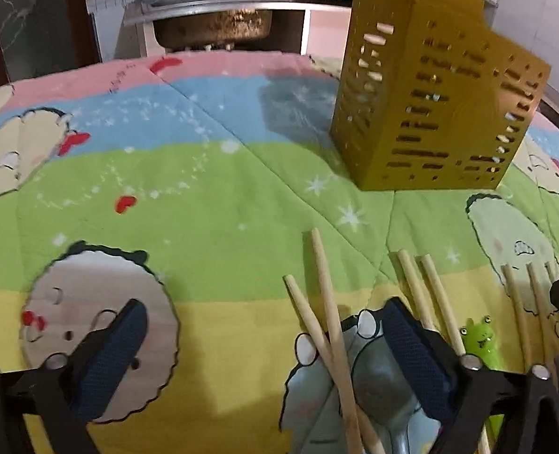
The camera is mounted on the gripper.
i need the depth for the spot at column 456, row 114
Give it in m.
0.151 m
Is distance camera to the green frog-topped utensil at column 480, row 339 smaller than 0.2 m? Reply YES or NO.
YES
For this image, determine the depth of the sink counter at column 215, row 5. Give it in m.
0.682 m
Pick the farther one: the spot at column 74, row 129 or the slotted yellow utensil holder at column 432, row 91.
The spot at column 74, row 129
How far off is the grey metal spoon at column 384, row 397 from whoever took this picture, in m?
0.108 m
